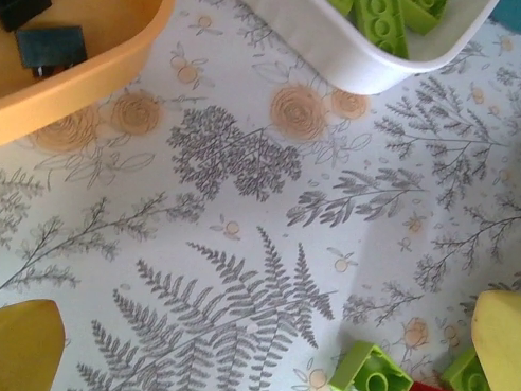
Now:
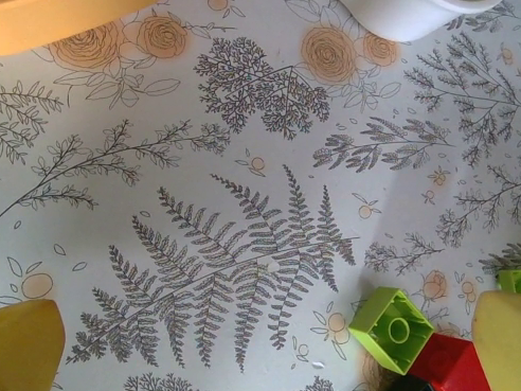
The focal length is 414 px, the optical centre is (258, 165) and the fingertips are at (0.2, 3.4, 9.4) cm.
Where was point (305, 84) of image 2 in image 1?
[276, 145]
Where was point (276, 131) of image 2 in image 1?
[249, 194]
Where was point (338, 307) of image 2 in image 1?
[318, 363]
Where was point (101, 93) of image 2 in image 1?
[79, 174]
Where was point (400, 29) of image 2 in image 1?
[364, 85]
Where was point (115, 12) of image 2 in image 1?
[88, 100]
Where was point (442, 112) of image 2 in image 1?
[414, 159]
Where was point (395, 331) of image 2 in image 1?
[373, 386]
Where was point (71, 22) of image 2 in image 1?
[46, 117]
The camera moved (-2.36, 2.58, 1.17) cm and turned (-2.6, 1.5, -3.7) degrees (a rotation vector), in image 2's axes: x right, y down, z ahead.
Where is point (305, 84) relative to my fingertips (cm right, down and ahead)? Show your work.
Match in image 1: (276, 145)
Lens distortion: small
With the camera's turn undone = (276, 145) rotated by (2.6, -1.5, 3.7) degrees = (267, 127)
Parallax in y = 127 - 84 = 43 px
Pixels from centre = 127 - 165 = -38 px
Depth = (focal length · move down - pixels from centre · move ahead) / parallax = (414 · 2.58 - (-38) · 1.17) / 43 = (1068.12 - (-44.46)) / 43 = 1112.58 / 43 = 25.9 cm
Right of the camera = (x - centre x) · depth / focal length = (305 - 258) · 25.9 / 414 = 2.9 cm
Down from the camera = (y - centre y) · depth / focal length = (84 - 165) · 25.9 / 414 = -5.1 cm
From the fingertips = (right, down, depth) - fingertips = (2.9, -5.1, 25.9) - (0.2, 3.4, 9.4) = (2.7, -8.5, 16.5) cm
Between the fingers? no
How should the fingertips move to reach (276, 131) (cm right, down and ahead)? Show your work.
Match in image 1: (249, 194)
Lens distortion: small
With the camera's turn undone = (249, 194) rotated by (2.6, -1.5, 3.7) degrees = (237, 174)
Parallax in y = 174 - 131 = 43 px
Pixels from centre = 174 - 165 = 9 px
Depth = (focal length · move down - pixels from centre · move ahead) / parallax = (414 · 2.58 - 9 · 1.17) / 43 = (1068.12 - 10.53) / 43 = 1057.59 / 43 = 24.6 cm
Right of the camera = (x - centre x) · depth / focal length = (276 - 258) · 24.6 / 414 = 1.1 cm
Down from the camera = (y - centre y) · depth / focal length = (131 - 165) · 24.6 / 414 = -2.0 cm
From the fingertips = (right, down, depth) - fingertips = (1.1, -2.0, 24.6) - (0.2, 3.4, 9.4) = (0.9, -5.4, 15.2) cm
Between the fingers? no
